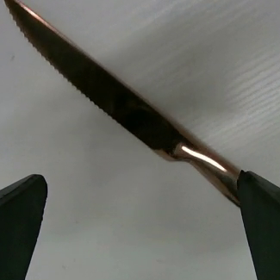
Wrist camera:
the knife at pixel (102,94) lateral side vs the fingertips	left
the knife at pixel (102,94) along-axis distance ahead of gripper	5 cm
